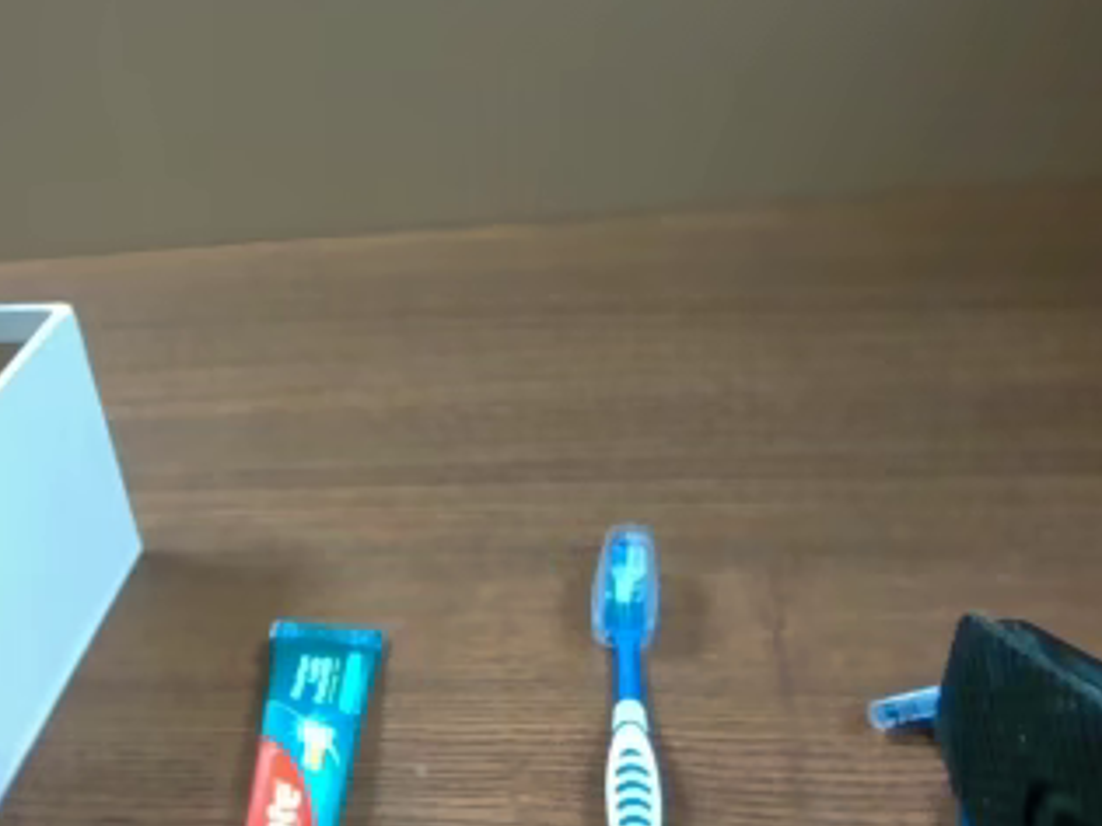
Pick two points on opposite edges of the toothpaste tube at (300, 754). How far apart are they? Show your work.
Real size: about 2.4 cm
Edges: (260, 749), (350, 762)
Size in pixels = sqrt((350 - 260)^2 + (762 - 749)^2) = 91 px
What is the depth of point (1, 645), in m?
0.32
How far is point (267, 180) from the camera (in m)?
0.63
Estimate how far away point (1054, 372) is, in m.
0.44
